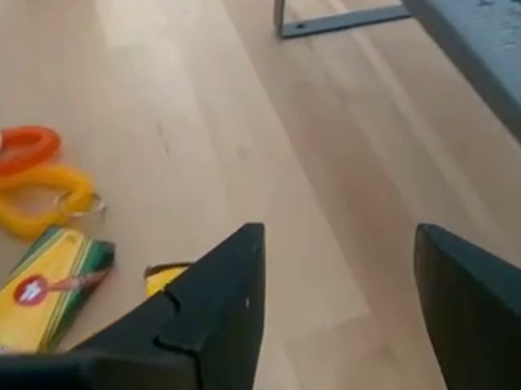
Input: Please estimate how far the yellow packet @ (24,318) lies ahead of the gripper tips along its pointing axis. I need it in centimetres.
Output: 9.0 cm
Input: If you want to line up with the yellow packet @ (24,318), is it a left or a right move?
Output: Left
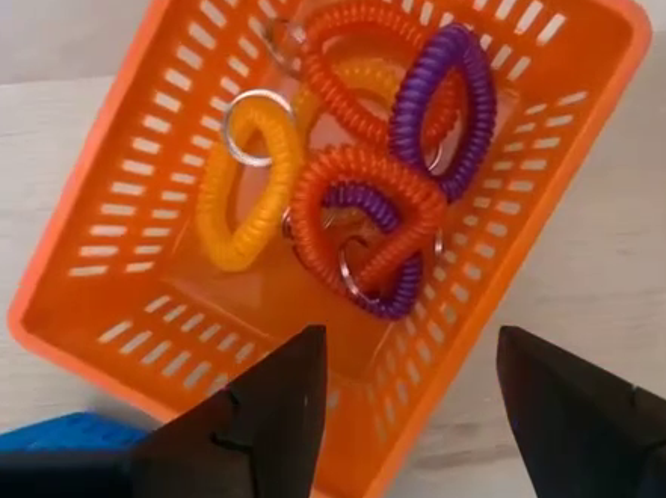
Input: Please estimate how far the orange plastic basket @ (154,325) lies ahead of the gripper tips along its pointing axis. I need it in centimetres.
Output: 5.0 cm
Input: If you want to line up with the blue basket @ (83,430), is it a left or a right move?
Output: Left
